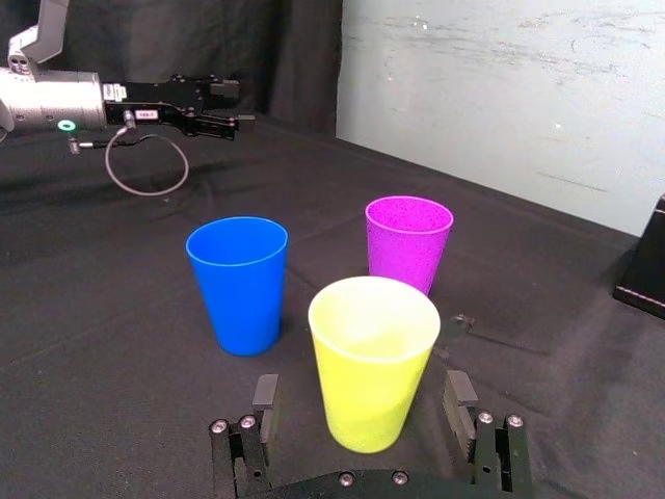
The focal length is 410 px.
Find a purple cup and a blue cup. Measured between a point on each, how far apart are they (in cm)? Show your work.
Purple cup: pixel (407, 242), depth ≈ 27.7 cm
Blue cup: pixel (240, 282), depth ≈ 24.0 cm
Difference in the image plane ≈ 10.7 cm
Depth difference = 27.7 - 24.0 = 3.7 cm
Total distance = sqrt(difference in the image plane^2 + depth difference^2) = sqrt(10.7^2 + 3.7^2) = 11.3 cm
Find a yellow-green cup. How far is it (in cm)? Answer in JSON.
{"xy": [373, 359], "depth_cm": 17.3}
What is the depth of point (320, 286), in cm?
35.9
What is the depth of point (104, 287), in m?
0.347
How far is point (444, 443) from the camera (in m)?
0.231
